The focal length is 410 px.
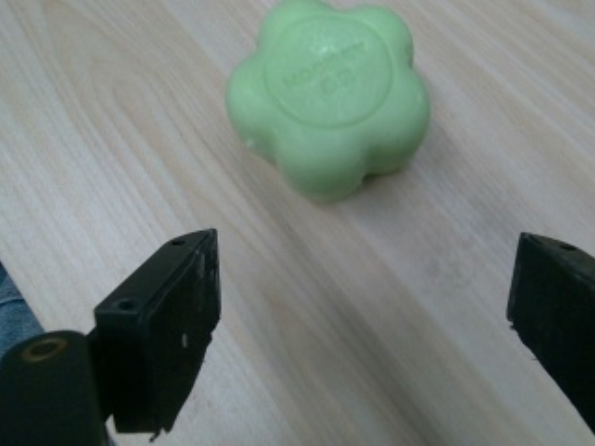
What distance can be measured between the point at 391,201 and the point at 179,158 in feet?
0.269

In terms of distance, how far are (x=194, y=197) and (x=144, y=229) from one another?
0.022 m

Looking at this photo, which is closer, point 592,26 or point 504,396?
point 504,396

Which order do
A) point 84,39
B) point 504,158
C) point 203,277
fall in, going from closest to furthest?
point 203,277
point 504,158
point 84,39

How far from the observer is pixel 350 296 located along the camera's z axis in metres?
0.142

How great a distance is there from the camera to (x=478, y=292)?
0.457 ft

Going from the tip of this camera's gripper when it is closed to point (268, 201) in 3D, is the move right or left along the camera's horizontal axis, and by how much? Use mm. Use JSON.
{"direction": "left", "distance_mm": 27}

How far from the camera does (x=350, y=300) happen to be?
142 mm

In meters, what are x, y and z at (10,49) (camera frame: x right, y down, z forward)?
(-0.117, -0.071, 0.173)

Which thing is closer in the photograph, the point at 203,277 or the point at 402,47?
the point at 203,277

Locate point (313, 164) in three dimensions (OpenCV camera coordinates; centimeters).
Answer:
(0.5, -1.7, 11.8)

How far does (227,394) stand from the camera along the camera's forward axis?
5.47 inches

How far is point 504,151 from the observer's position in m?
0.148

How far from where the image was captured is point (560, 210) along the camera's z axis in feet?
0.468

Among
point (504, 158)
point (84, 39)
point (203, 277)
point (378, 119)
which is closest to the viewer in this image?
point (203, 277)

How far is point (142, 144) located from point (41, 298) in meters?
0.067

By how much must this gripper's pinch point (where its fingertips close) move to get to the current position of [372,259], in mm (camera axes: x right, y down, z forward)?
(11, 7, 33)

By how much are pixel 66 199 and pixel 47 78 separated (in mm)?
52

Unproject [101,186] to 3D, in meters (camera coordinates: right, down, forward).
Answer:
(-0.074, -0.014, 0.158)

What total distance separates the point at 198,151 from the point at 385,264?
0.083 metres

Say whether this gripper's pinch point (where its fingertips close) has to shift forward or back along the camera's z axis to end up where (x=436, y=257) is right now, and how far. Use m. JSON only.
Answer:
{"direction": "forward", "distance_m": 0.031}

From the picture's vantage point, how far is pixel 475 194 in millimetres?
146

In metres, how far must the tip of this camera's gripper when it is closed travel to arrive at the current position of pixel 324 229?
0.037

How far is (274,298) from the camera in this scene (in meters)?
0.144

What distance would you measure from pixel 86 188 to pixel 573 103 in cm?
19.1

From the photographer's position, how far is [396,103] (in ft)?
0.383
